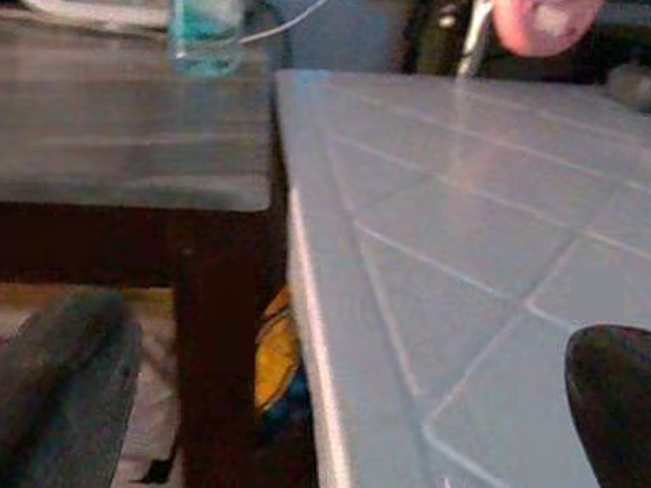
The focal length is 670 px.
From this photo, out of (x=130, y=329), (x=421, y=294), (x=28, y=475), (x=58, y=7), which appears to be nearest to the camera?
(x=28, y=475)

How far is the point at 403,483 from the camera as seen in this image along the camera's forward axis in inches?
7.84

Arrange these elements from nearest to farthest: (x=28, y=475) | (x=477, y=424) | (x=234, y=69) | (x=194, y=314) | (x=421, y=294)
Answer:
(x=28, y=475)
(x=477, y=424)
(x=421, y=294)
(x=194, y=314)
(x=234, y=69)

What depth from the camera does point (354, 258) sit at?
323 millimetres

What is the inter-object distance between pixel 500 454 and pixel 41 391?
17.6 cm

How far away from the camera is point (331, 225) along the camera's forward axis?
0.353m

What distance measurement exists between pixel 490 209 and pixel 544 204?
1.47 inches

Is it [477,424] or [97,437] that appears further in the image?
[477,424]

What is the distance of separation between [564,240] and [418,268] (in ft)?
0.300

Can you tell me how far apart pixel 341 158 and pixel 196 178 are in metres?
0.100

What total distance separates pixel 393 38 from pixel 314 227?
2.214ft

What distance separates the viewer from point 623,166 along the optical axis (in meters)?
0.468

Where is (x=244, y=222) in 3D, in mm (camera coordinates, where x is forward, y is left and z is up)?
(412, 50, 13)

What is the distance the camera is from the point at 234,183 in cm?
39.4

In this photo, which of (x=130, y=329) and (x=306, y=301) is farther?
(x=306, y=301)

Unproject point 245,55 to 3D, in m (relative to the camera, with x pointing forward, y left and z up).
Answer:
(0.644, 0.076, 0.178)

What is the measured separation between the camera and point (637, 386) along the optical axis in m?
0.085

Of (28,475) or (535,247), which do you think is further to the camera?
(535,247)

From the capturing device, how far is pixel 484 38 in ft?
2.257

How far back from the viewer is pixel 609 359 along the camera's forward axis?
3.64 inches

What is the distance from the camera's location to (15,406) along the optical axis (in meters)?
0.066

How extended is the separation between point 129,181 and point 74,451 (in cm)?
33.3

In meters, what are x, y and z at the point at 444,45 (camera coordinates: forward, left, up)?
(0.802, -0.139, 0.232)
